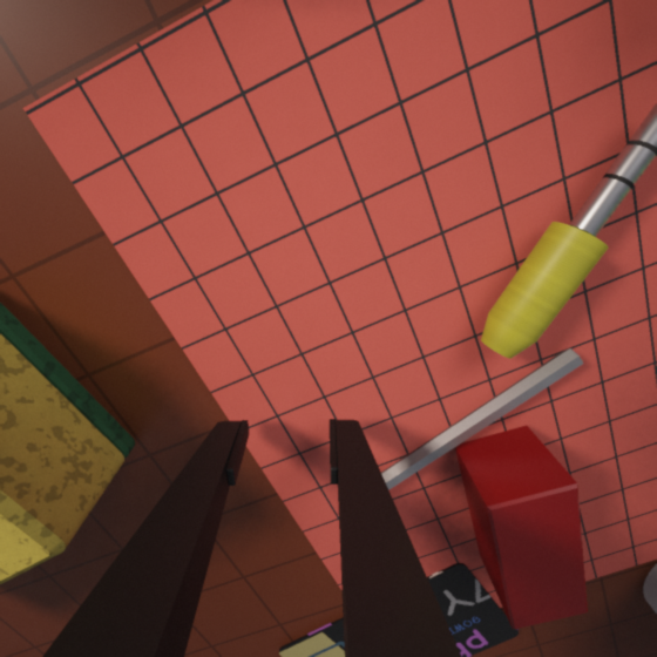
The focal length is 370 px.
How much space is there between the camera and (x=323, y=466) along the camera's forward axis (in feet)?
0.391

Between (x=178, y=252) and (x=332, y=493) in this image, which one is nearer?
(x=178, y=252)

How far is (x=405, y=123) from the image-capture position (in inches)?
3.31

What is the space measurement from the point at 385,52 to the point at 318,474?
4.50 inches

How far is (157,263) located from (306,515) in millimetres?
93

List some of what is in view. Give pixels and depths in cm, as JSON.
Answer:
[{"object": "plug", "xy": [566, 252], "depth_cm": 8.4}, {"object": "block", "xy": [526, 526], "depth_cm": 9.7}, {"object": "card", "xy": [460, 610], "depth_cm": 14.7}]

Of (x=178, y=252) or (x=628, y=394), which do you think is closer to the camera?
(x=178, y=252)

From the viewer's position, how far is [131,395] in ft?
0.354

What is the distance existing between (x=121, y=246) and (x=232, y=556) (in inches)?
4.38

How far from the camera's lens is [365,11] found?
76 millimetres

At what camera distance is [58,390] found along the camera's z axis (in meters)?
0.099

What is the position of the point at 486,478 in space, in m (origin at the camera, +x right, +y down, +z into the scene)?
(0.043, 0.041, 0.102)

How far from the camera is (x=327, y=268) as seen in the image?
0.095 meters

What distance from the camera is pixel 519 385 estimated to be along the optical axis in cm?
10.7

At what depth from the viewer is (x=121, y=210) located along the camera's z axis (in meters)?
0.089

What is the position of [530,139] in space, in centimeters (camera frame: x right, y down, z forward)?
(4.7, -4.4, 8.6)

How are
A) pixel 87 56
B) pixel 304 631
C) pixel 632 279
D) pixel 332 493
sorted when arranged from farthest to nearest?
1. pixel 304 631
2. pixel 332 493
3. pixel 632 279
4. pixel 87 56

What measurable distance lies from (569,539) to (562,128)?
0.103 m
